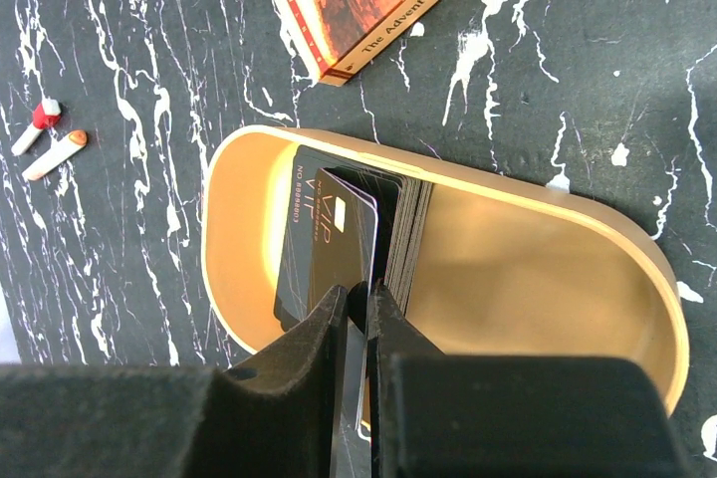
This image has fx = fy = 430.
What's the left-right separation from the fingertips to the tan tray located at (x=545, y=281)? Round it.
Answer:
Close to 0.07 m right.
